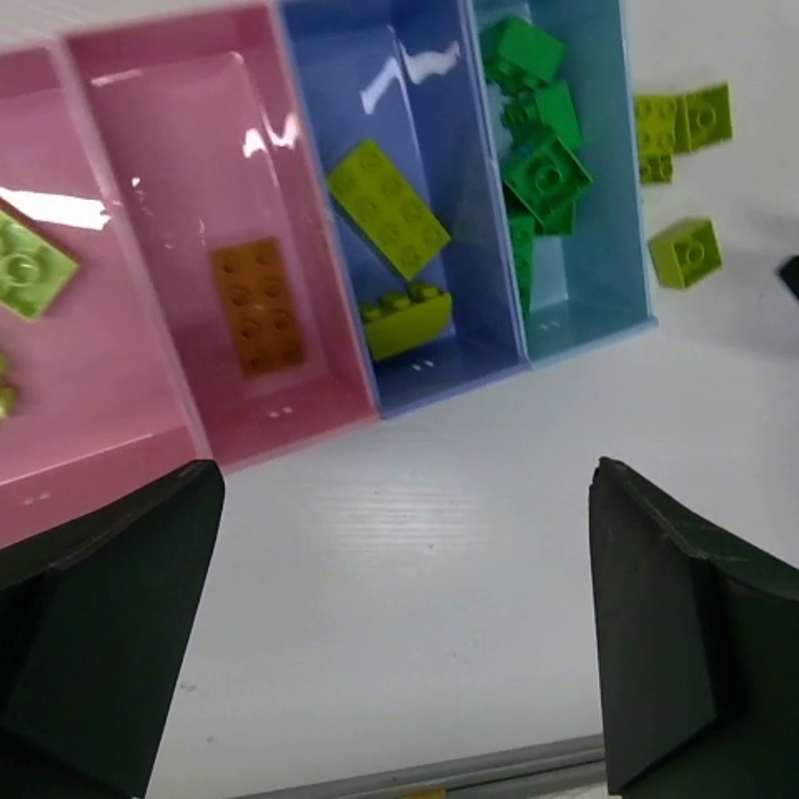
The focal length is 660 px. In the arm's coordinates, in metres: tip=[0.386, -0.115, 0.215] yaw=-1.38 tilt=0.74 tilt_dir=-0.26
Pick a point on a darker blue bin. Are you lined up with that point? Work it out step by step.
Darker blue bin: pixel (323, 100)
Where the gripper would land if it went straight down: (254, 355)
Gap right in the image ≈ 0.038 m
Gap up in the image ≈ 0.120 m
Image right, in the arm's axes = (cos(yaw), sin(yaw)) = (cos(-1.38), sin(-1.38)) = (0.190, -0.982)
Image up, in the arm's axes = (-sin(yaw), cos(yaw)) = (0.982, 0.190)
Move = gap right * image right + gap up * image up = 0.038 * (0.190, -0.982) + 0.120 * (0.982, 0.190) = (0.125, -0.015) m
Goal = tip + move = (0.386, -0.115) + (0.125, -0.015) = (0.511, -0.130) m
Distance to move = sqrt(0.125^2 + (-0.015)^2) = 0.126 m
Lined up (within 0.02 m)? 0.126 >= 0.02, so no
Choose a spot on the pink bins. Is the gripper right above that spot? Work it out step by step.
Pink bins: pixel (165, 185)
Where the gripper would land if it went straight down: (254, 355)
Gap right in the image ≈ -0.036 m
Gap up in the image ≈ 0.079 m
Image right, in the arm's axes = (cos(yaw), sin(yaw)) = (cos(-1.38), sin(-1.38)) = (0.190, -0.982)
Image up, in the arm's axes = (-sin(yaw), cos(yaw)) = (0.982, 0.190)
Move = gap right * image right + gap up * image up = -0.036 * (0.190, -0.982) + 0.079 * (0.982, 0.190) = (0.071, 0.050) m
Goal = tip + move = (0.386, -0.115) + (0.071, 0.050) = (0.457, -0.065) m
Distance to move = sqrt(0.071^2 + 0.050^2) = 0.087 m
Lined up (within 0.02 m)? 0.087 >= 0.02, so no
